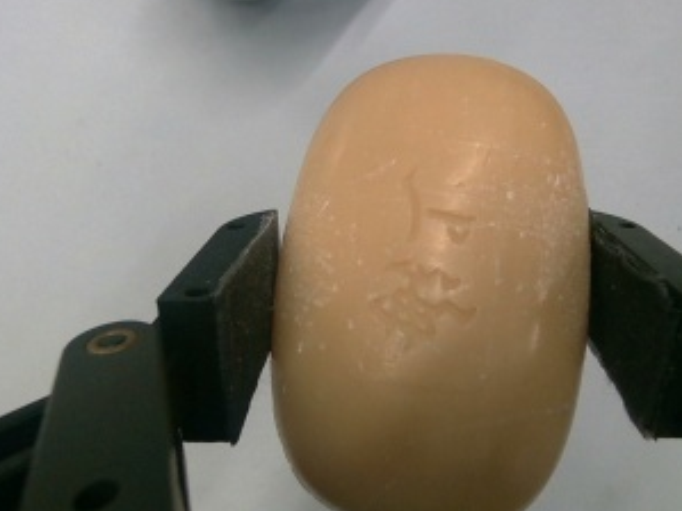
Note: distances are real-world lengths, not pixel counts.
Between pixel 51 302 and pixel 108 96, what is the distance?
0.093 metres

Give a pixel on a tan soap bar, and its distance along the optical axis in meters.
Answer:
(429,293), 0.078 meters

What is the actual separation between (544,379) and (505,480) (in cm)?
1.8

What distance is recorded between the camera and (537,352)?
0.079 metres

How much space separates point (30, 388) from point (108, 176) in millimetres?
94

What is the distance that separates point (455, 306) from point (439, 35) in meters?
0.174

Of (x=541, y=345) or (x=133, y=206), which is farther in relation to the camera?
(x=133, y=206)

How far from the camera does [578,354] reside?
0.280ft

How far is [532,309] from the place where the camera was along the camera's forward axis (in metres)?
0.079

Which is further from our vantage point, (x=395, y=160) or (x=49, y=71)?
(x=49, y=71)

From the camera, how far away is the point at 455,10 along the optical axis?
0.215 meters

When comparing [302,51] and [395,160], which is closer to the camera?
[395,160]

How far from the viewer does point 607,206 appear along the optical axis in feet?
0.634

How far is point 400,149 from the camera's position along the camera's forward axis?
87 millimetres

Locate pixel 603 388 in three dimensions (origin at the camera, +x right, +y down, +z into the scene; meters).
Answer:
(0.103, 0.053, 0.184)

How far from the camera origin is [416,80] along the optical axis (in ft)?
0.309

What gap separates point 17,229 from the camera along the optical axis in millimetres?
229

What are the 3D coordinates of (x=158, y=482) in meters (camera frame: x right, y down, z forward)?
(-0.018, 0.023, 0.052)
